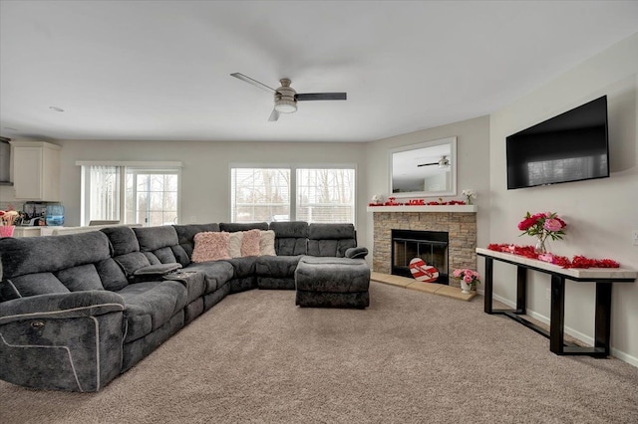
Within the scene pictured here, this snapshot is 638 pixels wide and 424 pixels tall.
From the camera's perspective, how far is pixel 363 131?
188 inches

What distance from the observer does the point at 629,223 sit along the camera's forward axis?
7.11ft

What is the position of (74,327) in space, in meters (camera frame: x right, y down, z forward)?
(-1.55, 0.73, 1.71)

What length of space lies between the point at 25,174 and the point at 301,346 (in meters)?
6.10

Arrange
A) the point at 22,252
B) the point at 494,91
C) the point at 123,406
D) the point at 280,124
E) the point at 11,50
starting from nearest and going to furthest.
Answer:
the point at 123,406, the point at 22,252, the point at 11,50, the point at 494,91, the point at 280,124

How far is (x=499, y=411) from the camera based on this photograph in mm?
1589

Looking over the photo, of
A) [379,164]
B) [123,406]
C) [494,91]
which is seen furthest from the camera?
[379,164]

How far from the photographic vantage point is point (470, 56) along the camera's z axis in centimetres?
247

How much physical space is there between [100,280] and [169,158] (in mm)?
3448

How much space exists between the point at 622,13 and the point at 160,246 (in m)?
4.92

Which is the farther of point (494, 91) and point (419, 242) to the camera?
point (419, 242)

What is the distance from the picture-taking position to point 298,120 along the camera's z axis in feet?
13.8

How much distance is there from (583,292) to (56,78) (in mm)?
5699

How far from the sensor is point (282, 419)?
1515 mm

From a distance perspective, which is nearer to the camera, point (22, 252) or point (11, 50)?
point (22, 252)

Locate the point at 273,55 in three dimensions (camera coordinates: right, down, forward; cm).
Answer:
(-41, -141, 244)

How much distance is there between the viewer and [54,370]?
5.65 ft

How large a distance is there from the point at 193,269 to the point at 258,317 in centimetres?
112

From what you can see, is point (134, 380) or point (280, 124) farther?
point (280, 124)

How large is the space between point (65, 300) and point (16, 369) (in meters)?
0.57

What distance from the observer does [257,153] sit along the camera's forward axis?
5.47 m

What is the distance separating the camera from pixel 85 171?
17.3 feet

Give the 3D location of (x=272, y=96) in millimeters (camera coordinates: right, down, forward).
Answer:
(-570, -1429, 3334)
